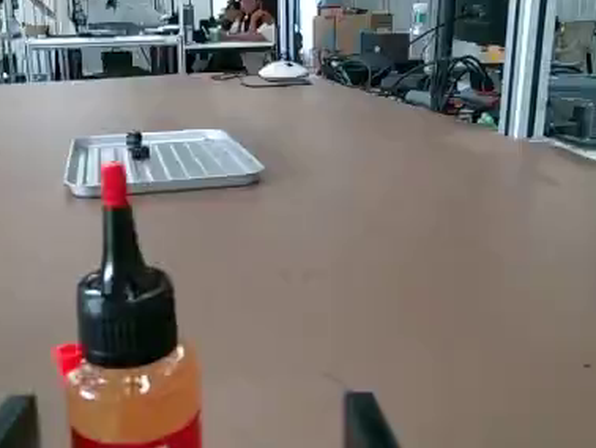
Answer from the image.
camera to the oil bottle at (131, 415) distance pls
13.2 cm
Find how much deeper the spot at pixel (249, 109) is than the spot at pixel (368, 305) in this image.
72.8 cm
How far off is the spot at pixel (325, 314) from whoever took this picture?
34.7 cm
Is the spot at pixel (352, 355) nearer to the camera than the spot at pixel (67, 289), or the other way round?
The spot at pixel (352, 355)
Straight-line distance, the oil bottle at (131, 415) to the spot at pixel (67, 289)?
26.1 cm
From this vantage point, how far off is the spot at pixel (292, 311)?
35.0 cm
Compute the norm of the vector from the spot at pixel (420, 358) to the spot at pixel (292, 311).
7.7 cm
